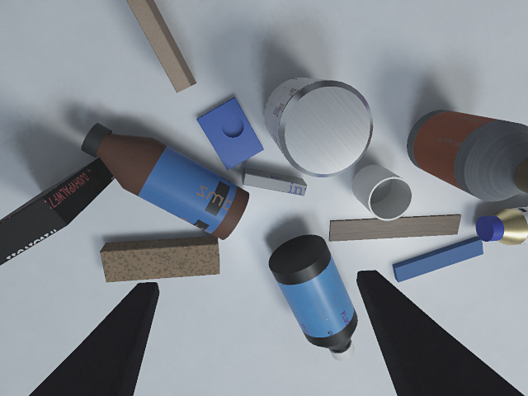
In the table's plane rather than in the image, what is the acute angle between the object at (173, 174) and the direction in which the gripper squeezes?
35 degrees
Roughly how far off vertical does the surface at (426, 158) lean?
0 degrees
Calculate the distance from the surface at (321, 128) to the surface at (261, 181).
11 cm
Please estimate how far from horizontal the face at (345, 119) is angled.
0 degrees
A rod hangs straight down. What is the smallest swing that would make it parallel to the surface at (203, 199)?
72 degrees
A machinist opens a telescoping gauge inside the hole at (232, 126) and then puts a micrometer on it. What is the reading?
2 cm
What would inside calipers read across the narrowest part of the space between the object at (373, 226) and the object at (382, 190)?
2 cm
